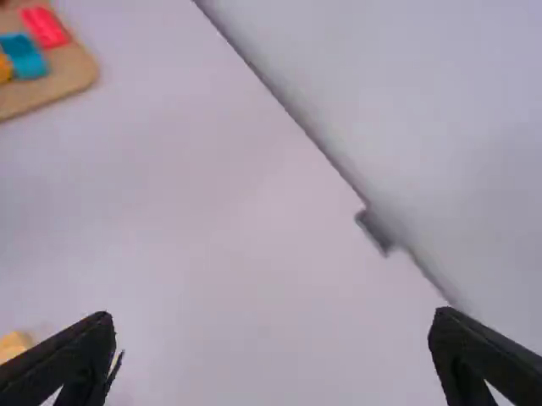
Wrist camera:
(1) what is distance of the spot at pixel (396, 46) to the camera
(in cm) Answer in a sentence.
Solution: In camera coordinates, the spot at pixel (396, 46) has a depth of 32.8cm.
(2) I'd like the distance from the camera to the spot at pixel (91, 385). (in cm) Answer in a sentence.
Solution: The z-distance from the camera to the spot at pixel (91, 385) is 8.4cm.
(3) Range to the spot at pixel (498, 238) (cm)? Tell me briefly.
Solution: The spot at pixel (498, 238) is at a depth of 34.5cm.
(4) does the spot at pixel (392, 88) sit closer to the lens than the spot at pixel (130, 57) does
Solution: Yes
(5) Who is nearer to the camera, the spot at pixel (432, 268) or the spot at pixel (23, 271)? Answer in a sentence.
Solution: For the spot at pixel (432, 268) versus the spot at pixel (23, 271), closer to the camera is the spot at pixel (23, 271).
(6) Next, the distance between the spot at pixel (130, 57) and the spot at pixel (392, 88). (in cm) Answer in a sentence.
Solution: Measured point to point, the spot at pixel (130, 57) and the spot at pixel (392, 88) are 34.3cm apart.
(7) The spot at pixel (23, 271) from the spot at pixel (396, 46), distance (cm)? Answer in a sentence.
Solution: The Euclidean distance from the spot at pixel (23, 271) to the spot at pixel (396, 46) measures 42.9cm.
